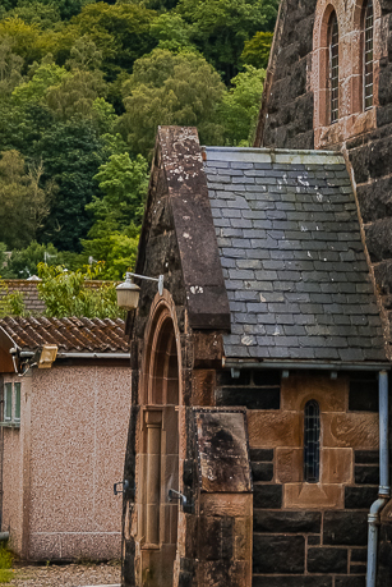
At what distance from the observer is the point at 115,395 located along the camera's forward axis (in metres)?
24.5

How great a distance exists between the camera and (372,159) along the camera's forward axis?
16.6 meters

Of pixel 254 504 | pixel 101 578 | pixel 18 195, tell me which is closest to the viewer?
pixel 254 504

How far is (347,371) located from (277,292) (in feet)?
3.31

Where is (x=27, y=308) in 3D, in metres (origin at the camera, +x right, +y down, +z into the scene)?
(-4.65, 0.41, 46.33)

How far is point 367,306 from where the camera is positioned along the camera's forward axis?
1616cm

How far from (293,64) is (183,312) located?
15.5 ft

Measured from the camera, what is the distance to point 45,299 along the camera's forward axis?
37275 mm

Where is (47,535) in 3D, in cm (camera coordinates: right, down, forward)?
(-212, 345, 2434)

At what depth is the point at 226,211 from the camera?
16516 millimetres

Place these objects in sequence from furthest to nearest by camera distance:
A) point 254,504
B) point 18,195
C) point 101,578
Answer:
point 18,195
point 101,578
point 254,504

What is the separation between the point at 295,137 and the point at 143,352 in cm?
331

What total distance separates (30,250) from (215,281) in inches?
2407

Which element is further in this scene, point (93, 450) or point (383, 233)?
point (93, 450)

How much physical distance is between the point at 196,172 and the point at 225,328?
202 centimetres

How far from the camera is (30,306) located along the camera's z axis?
47.5 m

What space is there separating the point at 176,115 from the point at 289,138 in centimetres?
5994

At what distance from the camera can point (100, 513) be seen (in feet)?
80.6

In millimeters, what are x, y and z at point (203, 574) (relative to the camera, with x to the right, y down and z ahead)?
(75, 2504, 15108)

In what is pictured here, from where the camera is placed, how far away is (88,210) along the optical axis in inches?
3108

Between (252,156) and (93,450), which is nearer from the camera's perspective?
(252,156)

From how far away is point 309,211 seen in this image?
55.4 feet
